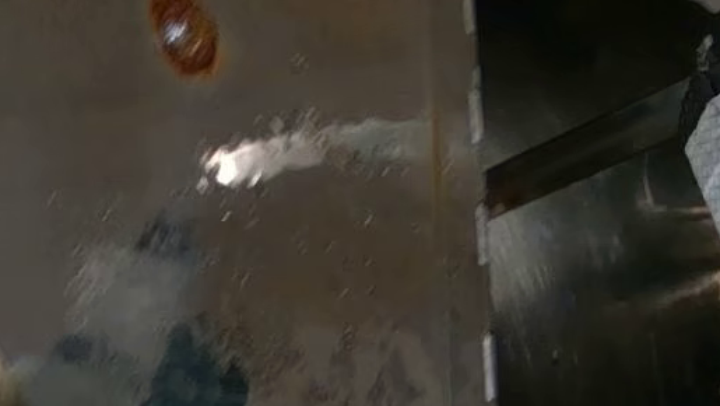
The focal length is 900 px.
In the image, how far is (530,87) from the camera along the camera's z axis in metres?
0.206

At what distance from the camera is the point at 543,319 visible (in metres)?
0.189

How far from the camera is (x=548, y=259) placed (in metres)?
0.194

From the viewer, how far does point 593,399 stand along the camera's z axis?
190mm

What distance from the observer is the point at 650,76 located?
225mm

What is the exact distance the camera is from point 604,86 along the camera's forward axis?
0.711 ft

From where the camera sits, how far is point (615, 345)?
196 millimetres
